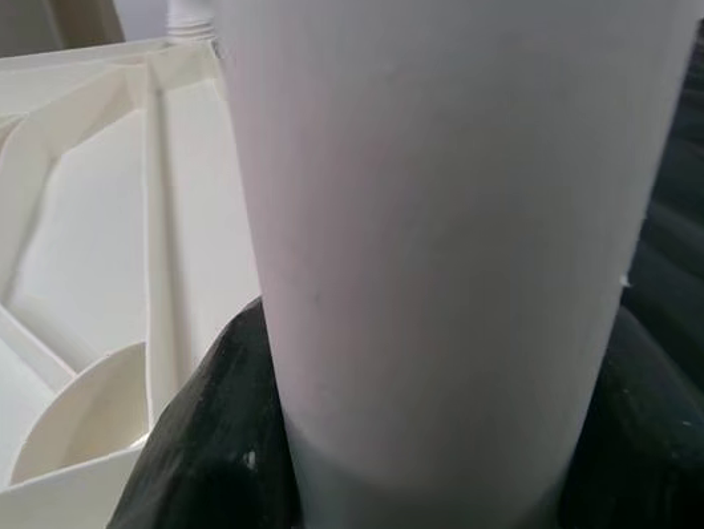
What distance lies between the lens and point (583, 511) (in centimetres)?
6.2

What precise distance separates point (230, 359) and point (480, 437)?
0.03m

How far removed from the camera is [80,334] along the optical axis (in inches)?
6.85

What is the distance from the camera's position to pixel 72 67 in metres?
0.38

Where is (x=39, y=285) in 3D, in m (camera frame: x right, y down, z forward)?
(-0.117, 0.008, 0.203)

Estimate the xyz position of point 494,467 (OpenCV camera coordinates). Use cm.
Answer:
(1.5, 2.1, 5.6)

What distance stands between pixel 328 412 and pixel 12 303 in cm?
18.4

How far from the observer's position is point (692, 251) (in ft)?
0.70

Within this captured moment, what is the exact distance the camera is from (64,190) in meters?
0.27

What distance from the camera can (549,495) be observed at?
0.203ft

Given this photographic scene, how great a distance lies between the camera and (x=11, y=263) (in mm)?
219

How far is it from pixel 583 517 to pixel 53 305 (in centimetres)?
18.5

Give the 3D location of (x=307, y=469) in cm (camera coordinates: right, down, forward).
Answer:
(-0.5, 2.4, 6.4)

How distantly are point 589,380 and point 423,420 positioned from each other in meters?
0.02

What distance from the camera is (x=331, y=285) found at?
2.01 inches

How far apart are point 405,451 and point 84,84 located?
0.40 metres

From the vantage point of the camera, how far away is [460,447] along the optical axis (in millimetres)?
55

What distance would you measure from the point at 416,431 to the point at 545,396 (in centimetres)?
1.3
